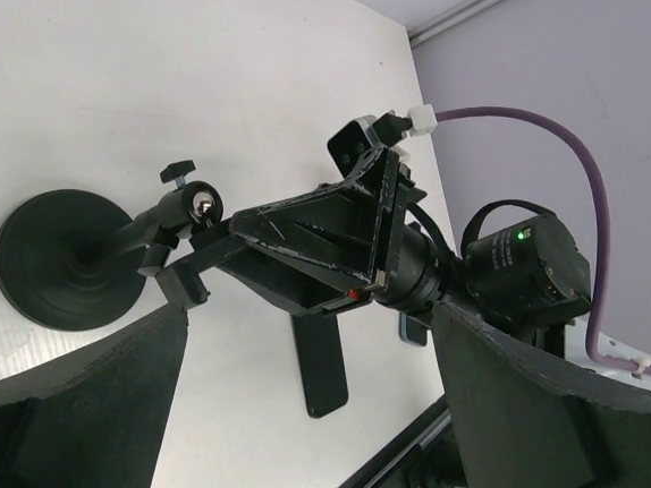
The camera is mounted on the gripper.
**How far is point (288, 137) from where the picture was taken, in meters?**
0.572 m or so.

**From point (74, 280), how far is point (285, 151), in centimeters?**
About 30.6 cm apart.

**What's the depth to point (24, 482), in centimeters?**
The camera is 6.4 cm from point (24, 482).

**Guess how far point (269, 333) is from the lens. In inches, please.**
About 19.0 in from the camera.

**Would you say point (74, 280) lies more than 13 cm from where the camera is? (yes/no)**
Yes.

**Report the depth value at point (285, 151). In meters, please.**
The depth is 0.561 m.

